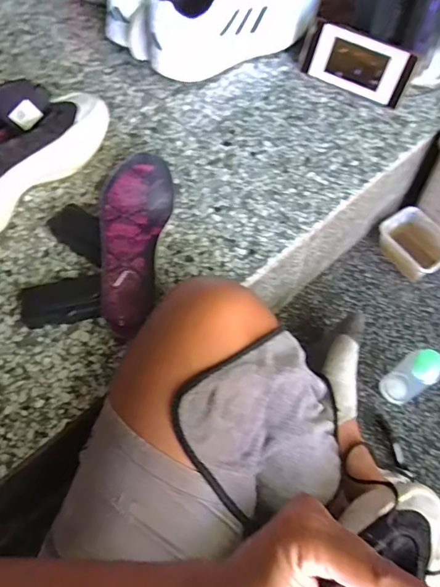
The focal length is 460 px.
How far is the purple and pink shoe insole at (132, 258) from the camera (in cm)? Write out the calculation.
Edge pixels: (151, 154), (117, 335)
True span across the view: about 22.8 cm
Span in the image = sqrt((151 - 117)^2 + (335 - 154)^2) = 184 px
Distance from the camera = focal length * true span / span in the image = 460 * 22.8 / 184 = 57.0 cm
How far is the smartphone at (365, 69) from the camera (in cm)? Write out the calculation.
Edge pixels: (304, 40), (408, 82)
True span across the view: about 16.3 cm
Span in the image = sqrt((408 - 304)^2 + (82 - 40)^2) = 112 px
Distance from the camera = focal length * true span / span in the image = 460 * 16.3 / 112 = 66.9 cm
